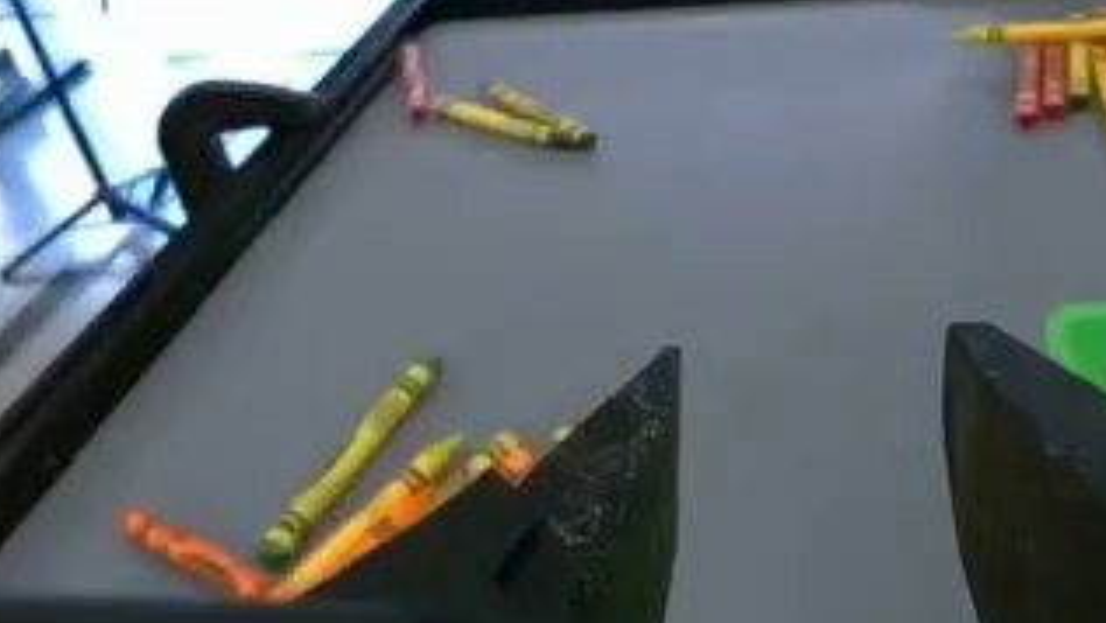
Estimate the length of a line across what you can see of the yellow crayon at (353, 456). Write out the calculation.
Physical span ~ 8.7 cm
Endpoints: (264, 565), (435, 357)
Span in pixels = sqrt((435 - 264)**2 + (565 - 357)**2) = 269 px
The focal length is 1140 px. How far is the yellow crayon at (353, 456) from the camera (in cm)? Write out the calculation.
Distance = focal length * physical span / span in pixels = 1140 * 8.7 / 269 = 36.9 cm
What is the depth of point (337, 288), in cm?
43.2
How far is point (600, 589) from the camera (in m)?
0.066
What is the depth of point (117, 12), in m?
3.341
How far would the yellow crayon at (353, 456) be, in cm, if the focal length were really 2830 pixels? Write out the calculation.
Distance = focal length * physical span / span in pixels = 2830 * 8.7 / 269 = 91.5 cm
